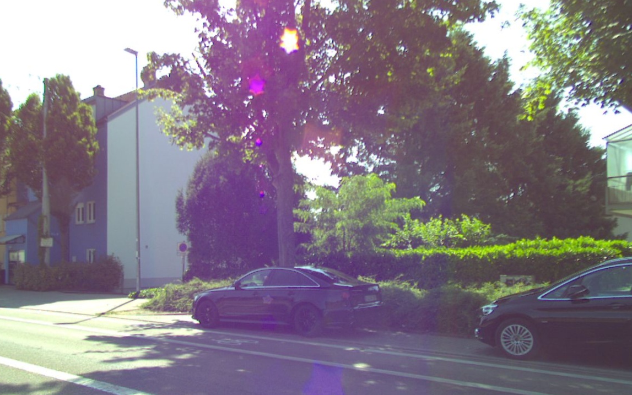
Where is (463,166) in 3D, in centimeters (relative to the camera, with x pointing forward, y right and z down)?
(3143, 800, -158)

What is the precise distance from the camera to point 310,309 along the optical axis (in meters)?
11.0

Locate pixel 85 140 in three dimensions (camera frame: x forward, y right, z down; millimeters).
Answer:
(27390, -11809, -2880)

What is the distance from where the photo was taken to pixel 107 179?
98.1ft

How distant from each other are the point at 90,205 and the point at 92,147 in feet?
14.7

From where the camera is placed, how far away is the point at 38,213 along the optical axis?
101 feet

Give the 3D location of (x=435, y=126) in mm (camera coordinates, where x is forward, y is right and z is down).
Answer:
(30773, 6318, -3632)

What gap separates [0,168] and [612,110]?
32.9 metres

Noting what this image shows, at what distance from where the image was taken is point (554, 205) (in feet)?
133

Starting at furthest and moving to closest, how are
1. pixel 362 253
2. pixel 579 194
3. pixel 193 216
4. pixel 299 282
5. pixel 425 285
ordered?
pixel 579 194 → pixel 193 216 → pixel 362 253 → pixel 425 285 → pixel 299 282

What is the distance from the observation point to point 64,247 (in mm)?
28179

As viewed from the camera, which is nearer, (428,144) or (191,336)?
(191,336)

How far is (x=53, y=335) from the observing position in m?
10.7

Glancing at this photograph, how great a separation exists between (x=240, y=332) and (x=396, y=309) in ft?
11.9

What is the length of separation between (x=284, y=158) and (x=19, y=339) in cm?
876

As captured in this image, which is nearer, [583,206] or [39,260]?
[39,260]

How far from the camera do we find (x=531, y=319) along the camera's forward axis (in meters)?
8.80

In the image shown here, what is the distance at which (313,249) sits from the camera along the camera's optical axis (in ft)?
63.5

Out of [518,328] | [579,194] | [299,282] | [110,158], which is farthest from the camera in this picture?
[579,194]

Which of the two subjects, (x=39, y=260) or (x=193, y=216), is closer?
(x=193, y=216)

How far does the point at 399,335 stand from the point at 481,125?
28.3 meters

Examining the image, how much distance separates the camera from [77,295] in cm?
2620

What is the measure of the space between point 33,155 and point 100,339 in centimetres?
2155
